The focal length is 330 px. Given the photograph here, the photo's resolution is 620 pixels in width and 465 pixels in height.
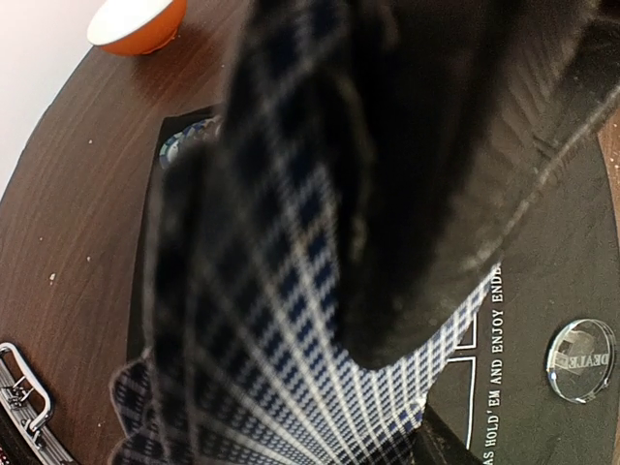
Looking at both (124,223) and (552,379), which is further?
(124,223)

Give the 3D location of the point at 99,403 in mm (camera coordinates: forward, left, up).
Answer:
(205, 182, -134)

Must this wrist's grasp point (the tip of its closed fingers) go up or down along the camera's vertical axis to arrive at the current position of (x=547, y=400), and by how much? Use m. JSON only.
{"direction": "down", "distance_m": 0.057}

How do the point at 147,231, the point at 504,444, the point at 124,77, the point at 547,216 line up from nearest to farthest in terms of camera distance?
the point at 504,444 → the point at 547,216 → the point at 147,231 → the point at 124,77

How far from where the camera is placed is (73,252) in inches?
9.34

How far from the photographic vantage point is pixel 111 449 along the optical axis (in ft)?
0.642

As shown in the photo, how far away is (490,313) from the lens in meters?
0.188

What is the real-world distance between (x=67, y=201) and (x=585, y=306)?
45.1 cm

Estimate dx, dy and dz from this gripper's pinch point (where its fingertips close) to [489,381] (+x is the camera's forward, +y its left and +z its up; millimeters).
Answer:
(85, -110, -38)

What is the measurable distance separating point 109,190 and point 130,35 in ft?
0.477

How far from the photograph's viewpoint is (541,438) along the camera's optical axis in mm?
163

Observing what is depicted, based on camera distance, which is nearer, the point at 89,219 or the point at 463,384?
the point at 463,384

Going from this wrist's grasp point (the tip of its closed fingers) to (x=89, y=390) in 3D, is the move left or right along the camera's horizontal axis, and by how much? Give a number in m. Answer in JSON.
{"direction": "left", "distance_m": 0.195}

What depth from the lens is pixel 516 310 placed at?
18.5cm

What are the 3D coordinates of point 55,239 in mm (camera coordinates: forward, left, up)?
(243, 254, 2)

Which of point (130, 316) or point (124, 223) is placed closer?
point (130, 316)

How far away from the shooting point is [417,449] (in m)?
0.064

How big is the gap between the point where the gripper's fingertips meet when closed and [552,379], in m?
0.182

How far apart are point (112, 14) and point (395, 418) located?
0.425 m

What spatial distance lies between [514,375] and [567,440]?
0.076m

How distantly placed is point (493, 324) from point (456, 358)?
0.109ft

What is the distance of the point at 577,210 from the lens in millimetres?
189

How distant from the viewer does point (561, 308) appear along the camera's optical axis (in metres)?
0.180

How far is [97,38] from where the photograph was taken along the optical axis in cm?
23.6

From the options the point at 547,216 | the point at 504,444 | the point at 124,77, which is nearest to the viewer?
the point at 504,444

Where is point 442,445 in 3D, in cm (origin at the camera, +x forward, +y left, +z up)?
(6.0, -2.8, -4.6)

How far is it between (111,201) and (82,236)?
44 millimetres
